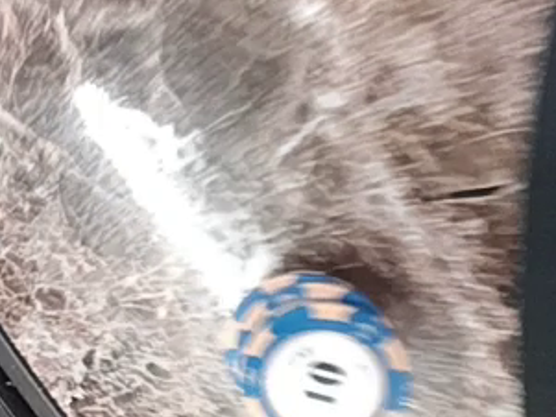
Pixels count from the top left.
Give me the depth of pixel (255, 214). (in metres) 0.173 metres, roughly.
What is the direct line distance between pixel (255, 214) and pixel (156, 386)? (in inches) Straight line: 2.4 inches.
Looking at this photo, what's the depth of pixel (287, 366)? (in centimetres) The depth is 14.6 centimetres.
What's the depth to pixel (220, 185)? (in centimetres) Maybe 17.4 centimetres.
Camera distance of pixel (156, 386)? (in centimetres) Roughly 18.4 centimetres.
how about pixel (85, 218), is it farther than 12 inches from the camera nope
